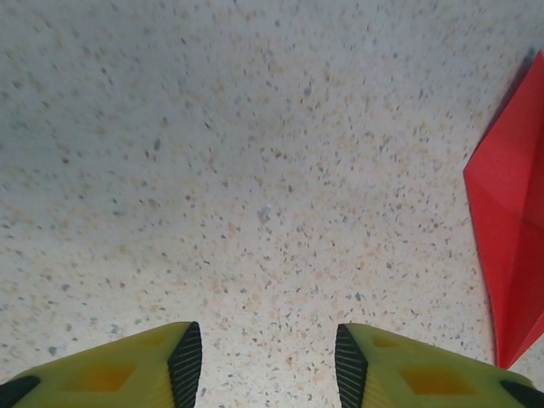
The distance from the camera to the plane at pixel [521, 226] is 24.5 centimetres.
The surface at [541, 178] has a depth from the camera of 24.3 centimetres.
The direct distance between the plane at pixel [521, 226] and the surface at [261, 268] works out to 18.1 centimetres.
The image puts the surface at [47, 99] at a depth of 16.1 centimetres.
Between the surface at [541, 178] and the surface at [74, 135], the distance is 28.1 centimetres.
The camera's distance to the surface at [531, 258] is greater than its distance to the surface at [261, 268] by 4.5 centimetres.
